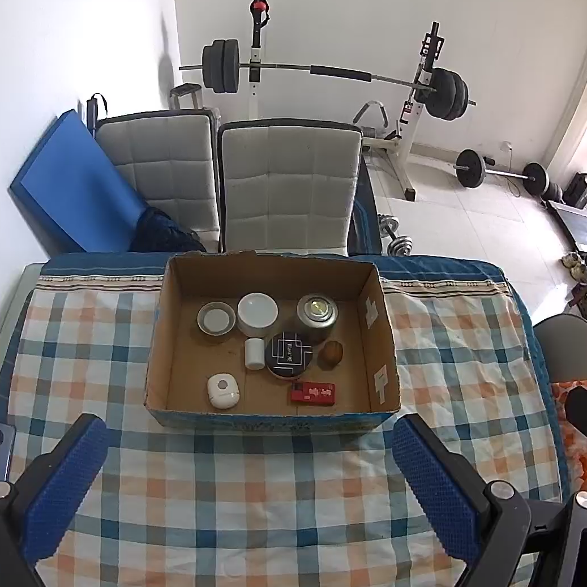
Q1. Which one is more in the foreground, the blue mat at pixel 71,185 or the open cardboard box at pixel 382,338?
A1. open cardboard box

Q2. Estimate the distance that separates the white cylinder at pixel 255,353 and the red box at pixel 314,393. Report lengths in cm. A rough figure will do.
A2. 11

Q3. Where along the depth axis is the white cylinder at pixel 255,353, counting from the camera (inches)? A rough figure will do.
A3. 21

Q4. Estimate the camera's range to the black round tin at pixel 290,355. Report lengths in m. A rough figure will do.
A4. 0.52

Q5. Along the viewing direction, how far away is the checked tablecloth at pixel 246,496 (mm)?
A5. 432

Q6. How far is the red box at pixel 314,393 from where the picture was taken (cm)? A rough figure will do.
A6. 50

